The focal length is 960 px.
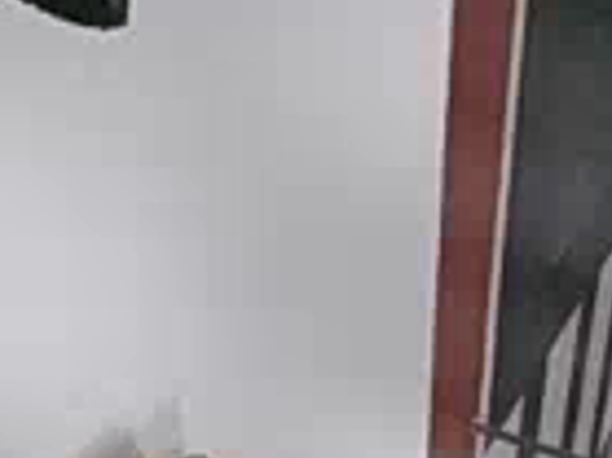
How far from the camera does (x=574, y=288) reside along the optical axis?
4646 mm

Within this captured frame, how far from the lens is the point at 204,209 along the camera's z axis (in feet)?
1.366

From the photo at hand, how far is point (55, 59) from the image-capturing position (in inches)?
12.89

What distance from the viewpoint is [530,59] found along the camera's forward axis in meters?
3.290

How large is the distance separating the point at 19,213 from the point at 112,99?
0.053m

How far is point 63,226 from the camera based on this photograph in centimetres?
34.9

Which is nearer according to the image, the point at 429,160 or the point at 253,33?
the point at 253,33

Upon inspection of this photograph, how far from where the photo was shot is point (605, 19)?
13.167 ft

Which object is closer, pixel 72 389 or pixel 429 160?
pixel 72 389

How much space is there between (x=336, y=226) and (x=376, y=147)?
5.4 cm

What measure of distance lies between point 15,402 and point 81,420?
0.123 ft

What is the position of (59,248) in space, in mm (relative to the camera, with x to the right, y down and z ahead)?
(-81, 7, 350)

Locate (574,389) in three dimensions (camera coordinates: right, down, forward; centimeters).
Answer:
(151.9, 91.2, 521.3)

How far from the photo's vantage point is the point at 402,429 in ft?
2.296

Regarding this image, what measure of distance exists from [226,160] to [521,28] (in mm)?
2835

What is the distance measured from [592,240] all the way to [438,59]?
14.328 feet

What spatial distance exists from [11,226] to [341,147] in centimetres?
21.5

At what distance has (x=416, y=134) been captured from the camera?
59.0cm

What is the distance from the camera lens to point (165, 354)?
1.373 ft

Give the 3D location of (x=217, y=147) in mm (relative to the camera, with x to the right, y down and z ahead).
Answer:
(-34, -33, 414)
